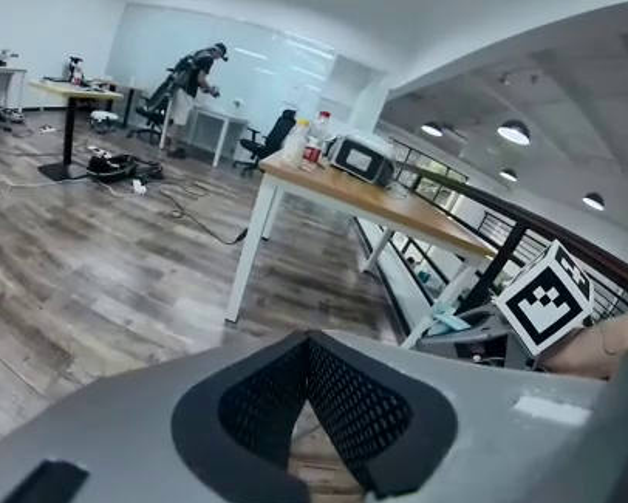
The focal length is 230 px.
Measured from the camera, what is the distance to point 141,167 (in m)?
1.81

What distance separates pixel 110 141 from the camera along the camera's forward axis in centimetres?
227.5

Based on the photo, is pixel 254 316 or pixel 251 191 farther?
pixel 251 191

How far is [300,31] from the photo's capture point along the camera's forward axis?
282.3cm

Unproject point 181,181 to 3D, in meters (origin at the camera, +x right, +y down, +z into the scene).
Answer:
(-1.376, -0.688, 2.148)

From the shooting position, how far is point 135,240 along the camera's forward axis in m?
1.21

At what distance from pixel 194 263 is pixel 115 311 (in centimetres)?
52.8

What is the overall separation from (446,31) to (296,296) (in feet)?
10.80

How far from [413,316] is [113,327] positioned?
5.530 feet

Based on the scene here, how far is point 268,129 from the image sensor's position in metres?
3.55

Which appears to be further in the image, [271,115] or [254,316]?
[271,115]

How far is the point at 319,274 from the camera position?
1733mm

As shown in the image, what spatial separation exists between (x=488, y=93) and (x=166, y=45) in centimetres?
641.6

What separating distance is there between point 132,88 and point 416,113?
6.37 meters

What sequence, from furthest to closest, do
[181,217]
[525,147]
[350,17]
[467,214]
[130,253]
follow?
[467,214]
[525,147]
[350,17]
[181,217]
[130,253]

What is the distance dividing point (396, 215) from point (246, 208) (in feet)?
5.75

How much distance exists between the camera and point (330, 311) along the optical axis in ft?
4.69

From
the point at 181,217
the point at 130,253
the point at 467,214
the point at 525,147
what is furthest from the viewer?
the point at 467,214

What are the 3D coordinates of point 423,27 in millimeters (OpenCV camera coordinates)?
(1773, -3444, 2458)

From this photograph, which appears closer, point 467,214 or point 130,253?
point 130,253

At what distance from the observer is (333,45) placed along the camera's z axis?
2.94m

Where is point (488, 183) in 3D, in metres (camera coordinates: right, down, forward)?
(5.566, -1.982, 6.240)

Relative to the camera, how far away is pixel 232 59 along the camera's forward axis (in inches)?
117.53
